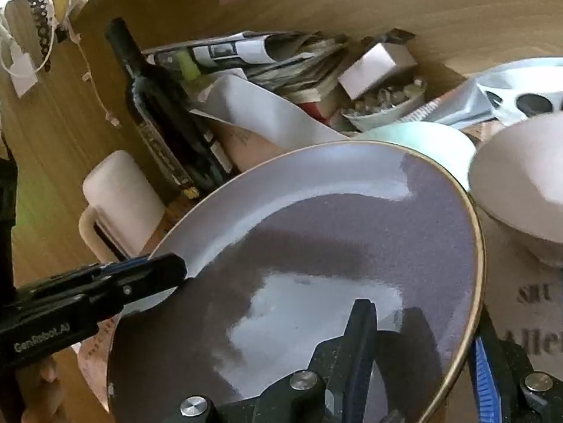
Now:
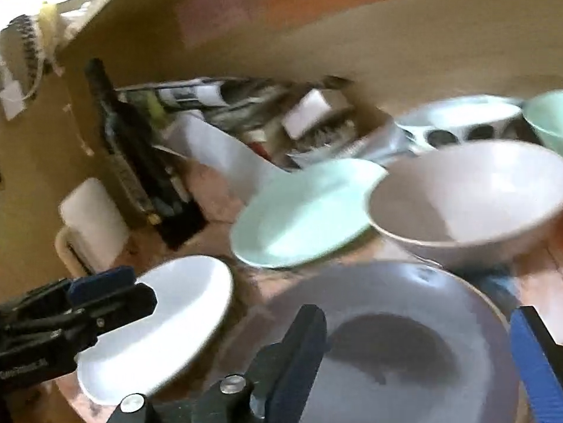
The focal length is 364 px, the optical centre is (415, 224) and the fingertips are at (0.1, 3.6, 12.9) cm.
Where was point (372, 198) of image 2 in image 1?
[471, 175]
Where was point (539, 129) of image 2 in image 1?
out of view
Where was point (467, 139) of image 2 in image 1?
[562, 107]
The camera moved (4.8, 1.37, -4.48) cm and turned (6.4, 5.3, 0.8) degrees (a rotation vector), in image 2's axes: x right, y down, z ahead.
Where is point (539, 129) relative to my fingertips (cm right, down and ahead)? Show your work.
Same point in image 1: out of view, so can't triangulate
Estimated depth ≈ 32.2 cm
Right of the camera ≈ 11.7 cm
Down from the camera ≈ -9.0 cm
From the fingertips = (right, down, depth) − fingertips = (11.7, -9.0, 32.2) − (0.1, 3.6, 12.9) = (11.6, -12.6, 19.3) cm
If I closed now, would that point be between the fingertips? no
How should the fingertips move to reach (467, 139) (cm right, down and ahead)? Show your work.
Same point in image 1: (562, 107)
Lens distortion: too large to triangulate
Estimated depth ≈ 34.9 cm
Right of the camera ≈ 5.1 cm
Down from the camera ≈ -8.4 cm
From the fingertips = (right, down, depth) − fingertips = (5.1, -8.4, 34.9) − (0.1, 3.6, 12.9) = (5.0, -12.0, 22.0) cm
If I closed now, would that point be between the fingertips? no
